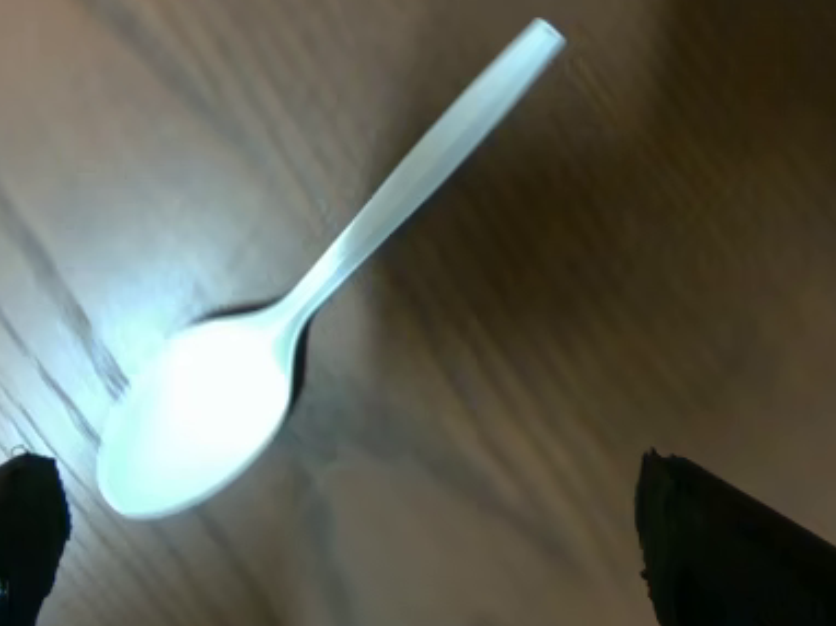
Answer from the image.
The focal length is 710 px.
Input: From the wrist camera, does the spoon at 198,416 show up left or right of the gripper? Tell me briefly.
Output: To reach the spoon at 198,416, the hand has to go left.
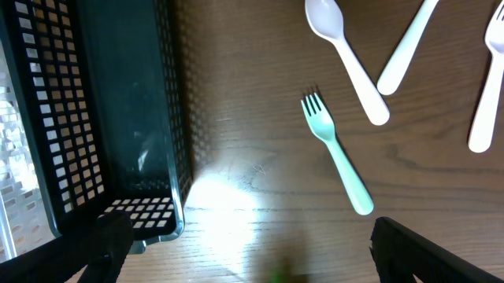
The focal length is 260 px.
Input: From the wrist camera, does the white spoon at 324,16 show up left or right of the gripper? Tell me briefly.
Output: To reach the white spoon at 324,16, the hand has to go right.
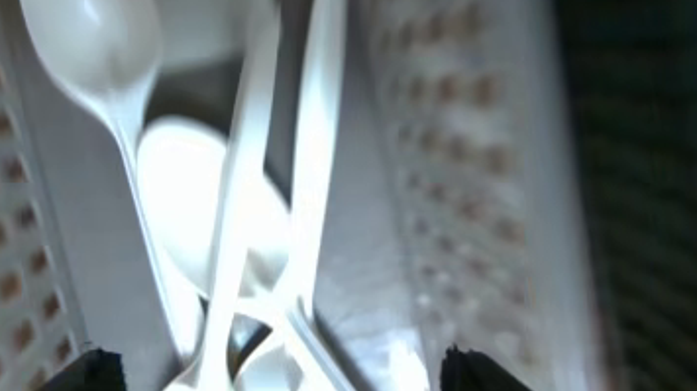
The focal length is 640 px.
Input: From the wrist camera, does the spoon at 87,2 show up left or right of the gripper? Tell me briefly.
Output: To reach the spoon at 87,2, the hand has to go left.
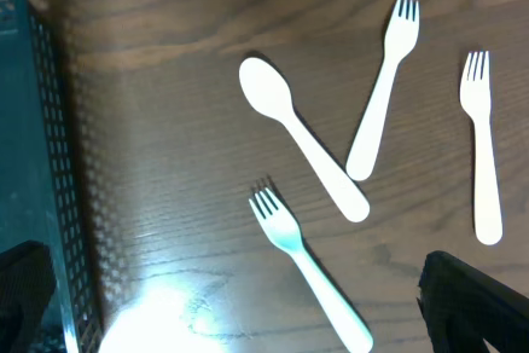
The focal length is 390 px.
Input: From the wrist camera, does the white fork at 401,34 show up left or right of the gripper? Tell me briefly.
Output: To reach the white fork at 401,34, the hand has to go right.
